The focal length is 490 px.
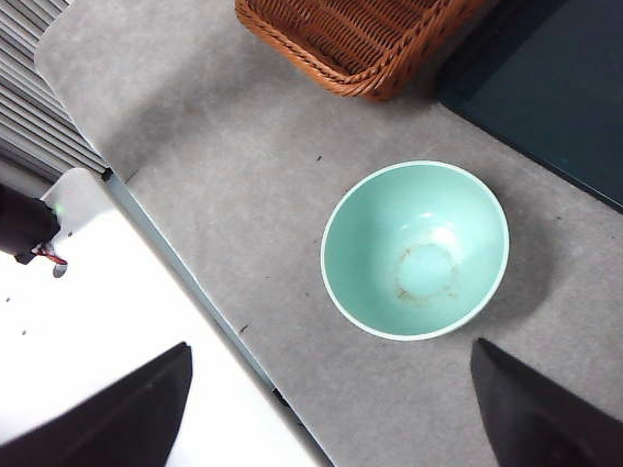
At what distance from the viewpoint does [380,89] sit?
1.291 feet

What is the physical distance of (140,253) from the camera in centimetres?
47.6

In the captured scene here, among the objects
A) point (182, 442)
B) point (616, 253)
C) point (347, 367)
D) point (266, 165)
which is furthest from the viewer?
point (266, 165)

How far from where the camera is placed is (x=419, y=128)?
15.78 inches

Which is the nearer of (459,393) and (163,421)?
(163,421)

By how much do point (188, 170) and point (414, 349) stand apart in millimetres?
281

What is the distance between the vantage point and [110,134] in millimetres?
557

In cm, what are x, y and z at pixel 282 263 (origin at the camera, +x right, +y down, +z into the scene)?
(-2.3, 2.4, 40.8)

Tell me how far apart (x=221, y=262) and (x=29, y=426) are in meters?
0.231

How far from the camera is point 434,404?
0.322 meters

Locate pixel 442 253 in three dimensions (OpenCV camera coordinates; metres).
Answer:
(0.095, 0.014, 0.357)

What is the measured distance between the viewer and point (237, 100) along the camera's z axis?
0.497 metres

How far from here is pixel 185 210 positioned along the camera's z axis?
1.549ft

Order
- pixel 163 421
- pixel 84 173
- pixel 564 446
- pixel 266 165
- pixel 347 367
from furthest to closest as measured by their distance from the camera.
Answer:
pixel 84 173, pixel 266 165, pixel 347 367, pixel 163 421, pixel 564 446

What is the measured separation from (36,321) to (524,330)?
446 mm

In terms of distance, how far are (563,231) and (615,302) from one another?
2.19 inches

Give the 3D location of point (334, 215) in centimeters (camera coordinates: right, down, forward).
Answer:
(1.6, -1.2, 34.0)

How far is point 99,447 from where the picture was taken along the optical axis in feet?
0.273

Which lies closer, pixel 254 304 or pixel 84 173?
pixel 254 304

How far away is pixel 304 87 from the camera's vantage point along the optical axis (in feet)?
1.530

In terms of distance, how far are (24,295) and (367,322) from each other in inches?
15.21

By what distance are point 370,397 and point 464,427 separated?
0.064 m

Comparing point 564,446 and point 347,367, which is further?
point 347,367
